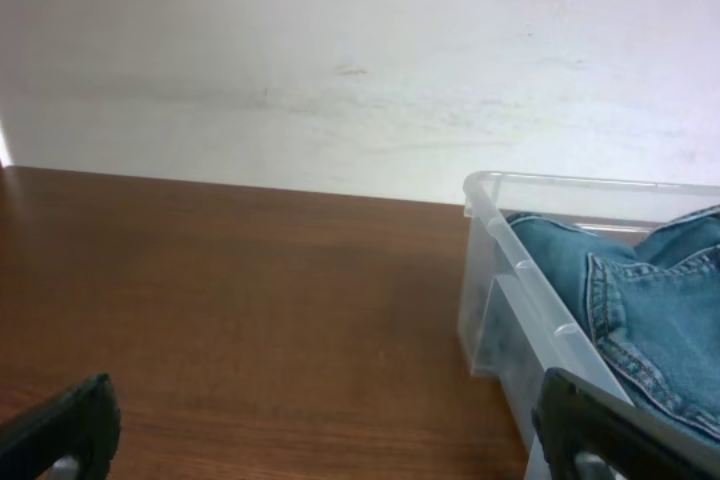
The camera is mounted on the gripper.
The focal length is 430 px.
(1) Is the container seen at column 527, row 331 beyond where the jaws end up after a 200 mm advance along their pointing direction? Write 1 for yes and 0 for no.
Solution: 0
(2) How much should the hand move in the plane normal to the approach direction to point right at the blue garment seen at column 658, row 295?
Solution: Right: 204 mm, then down: 76 mm.
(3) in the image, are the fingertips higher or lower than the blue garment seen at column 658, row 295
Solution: Lower.
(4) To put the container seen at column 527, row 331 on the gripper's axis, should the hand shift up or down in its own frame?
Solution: Down.
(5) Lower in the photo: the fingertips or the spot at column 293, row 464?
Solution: The spot at column 293, row 464.
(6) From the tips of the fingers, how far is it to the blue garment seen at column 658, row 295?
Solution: 268 mm.
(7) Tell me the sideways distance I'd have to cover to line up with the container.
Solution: Right: 96 mm.
